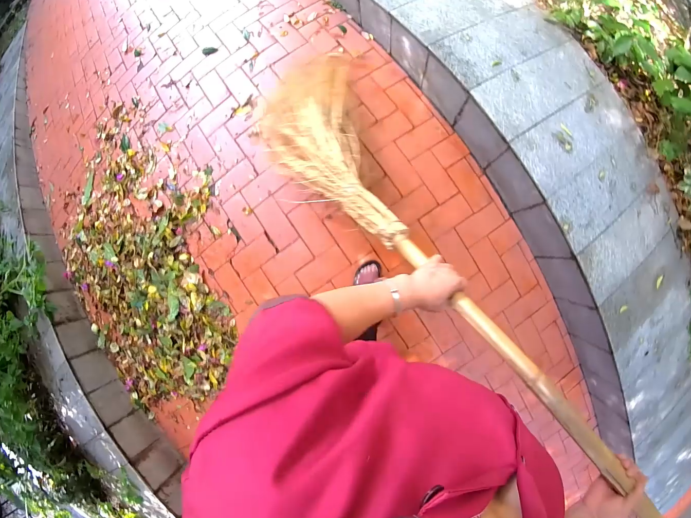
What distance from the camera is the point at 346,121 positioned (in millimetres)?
943

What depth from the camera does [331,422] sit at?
168mm

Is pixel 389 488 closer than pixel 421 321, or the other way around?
pixel 389 488

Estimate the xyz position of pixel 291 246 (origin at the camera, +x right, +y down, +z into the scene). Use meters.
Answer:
(-0.201, -0.046, 1.177)

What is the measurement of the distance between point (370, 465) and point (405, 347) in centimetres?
107.9

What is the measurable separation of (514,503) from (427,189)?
1.067 meters

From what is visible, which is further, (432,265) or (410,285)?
(432,265)

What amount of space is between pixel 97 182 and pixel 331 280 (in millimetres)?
1366

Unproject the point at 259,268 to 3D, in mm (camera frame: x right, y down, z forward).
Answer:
(-331, 36, 1188)

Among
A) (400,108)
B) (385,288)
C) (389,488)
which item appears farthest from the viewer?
(400,108)

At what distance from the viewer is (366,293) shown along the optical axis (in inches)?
16.27

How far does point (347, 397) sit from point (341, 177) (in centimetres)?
61.0

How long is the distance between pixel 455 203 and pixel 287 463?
1.116m

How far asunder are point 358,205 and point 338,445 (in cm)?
55.0

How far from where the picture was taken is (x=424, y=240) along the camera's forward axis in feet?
3.700

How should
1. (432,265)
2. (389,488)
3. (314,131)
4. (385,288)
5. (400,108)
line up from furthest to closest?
(400,108) → (314,131) → (432,265) → (385,288) → (389,488)

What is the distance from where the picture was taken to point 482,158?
1.055m

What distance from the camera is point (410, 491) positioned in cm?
14.6

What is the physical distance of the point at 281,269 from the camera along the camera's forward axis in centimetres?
117.2

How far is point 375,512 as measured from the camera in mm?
130

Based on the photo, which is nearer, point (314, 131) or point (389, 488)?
point (389, 488)

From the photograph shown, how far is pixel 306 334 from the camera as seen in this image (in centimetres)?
25.8

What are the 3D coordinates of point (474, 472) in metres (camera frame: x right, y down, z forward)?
(0.089, 0.145, 0.167)
